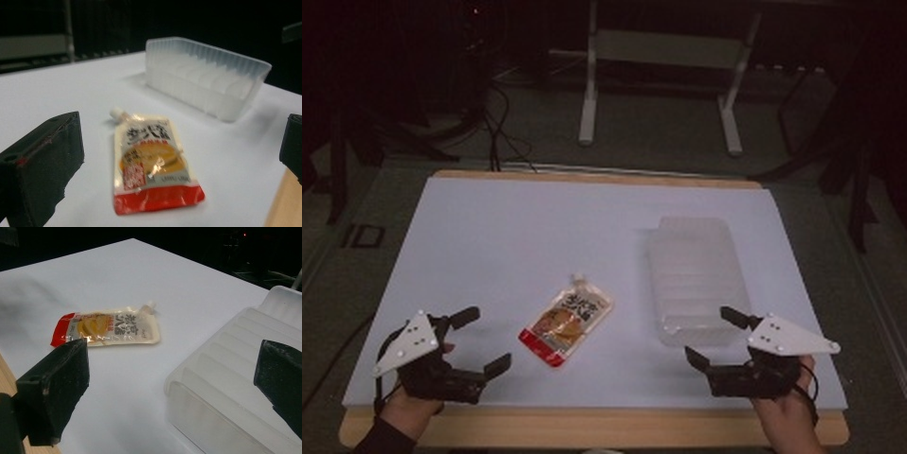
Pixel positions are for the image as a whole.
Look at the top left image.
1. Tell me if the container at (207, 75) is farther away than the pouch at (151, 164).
Yes.
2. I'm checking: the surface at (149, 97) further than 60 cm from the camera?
No.
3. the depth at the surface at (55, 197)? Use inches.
3.0 in.
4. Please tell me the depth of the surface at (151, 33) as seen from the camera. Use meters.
1.489 m.
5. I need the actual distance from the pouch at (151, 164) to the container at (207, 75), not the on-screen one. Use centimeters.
22.4 cm.
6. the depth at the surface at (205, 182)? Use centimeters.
24.1 cm.
